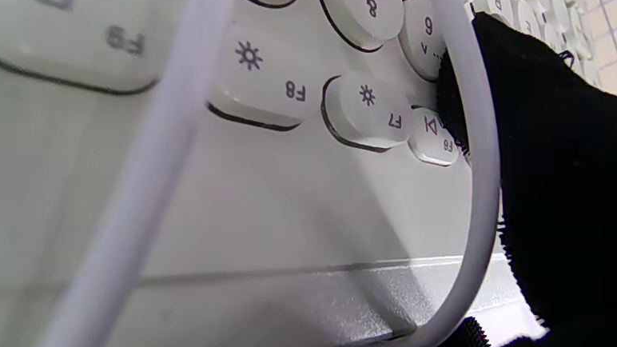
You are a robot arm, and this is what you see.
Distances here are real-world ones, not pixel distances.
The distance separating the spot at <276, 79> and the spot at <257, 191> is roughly 0.02m.
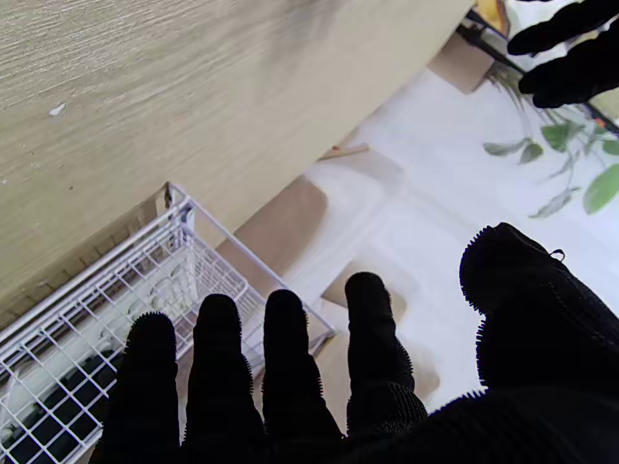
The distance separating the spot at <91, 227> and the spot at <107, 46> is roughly 0.13m.
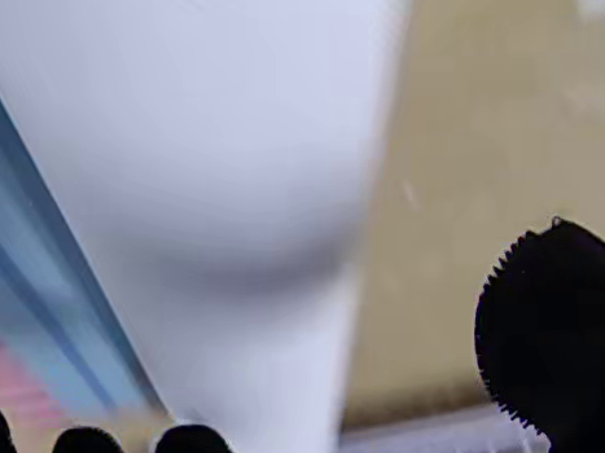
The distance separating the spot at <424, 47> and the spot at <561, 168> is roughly 0.07m.
